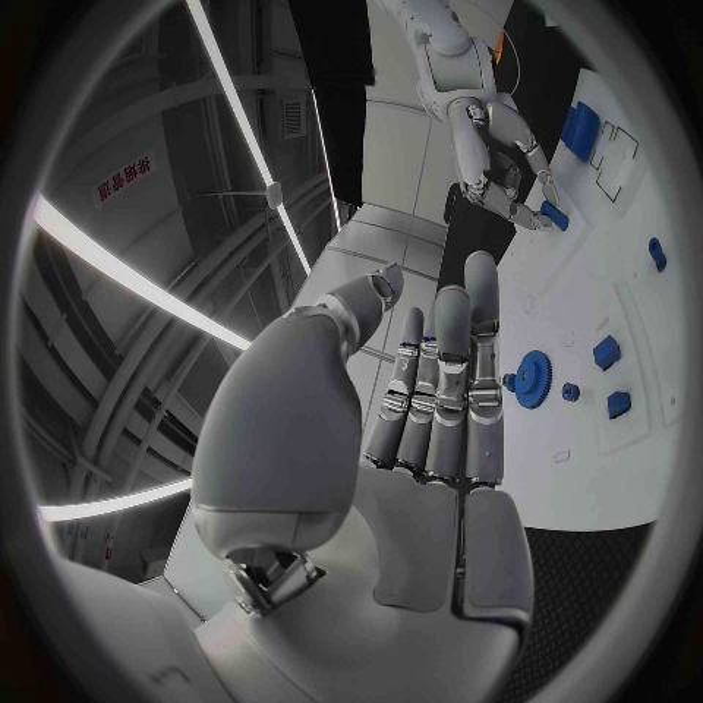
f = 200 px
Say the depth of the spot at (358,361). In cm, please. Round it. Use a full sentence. The camera is separated from the spot at (358,361) by 136 cm.
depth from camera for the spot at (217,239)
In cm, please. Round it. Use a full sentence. The distance between the lens and the spot at (217,239) is 199 cm.
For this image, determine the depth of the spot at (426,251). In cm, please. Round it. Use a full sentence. The camera sees the spot at (426,251) at a depth of 192 cm.
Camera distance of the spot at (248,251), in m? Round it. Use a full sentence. The distance from the camera to the spot at (248,251) is 2.03 m.
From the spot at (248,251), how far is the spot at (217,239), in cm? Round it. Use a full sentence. The straight-line distance between the spot at (248,251) and the spot at (217,239) is 50 cm.
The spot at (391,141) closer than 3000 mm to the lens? yes
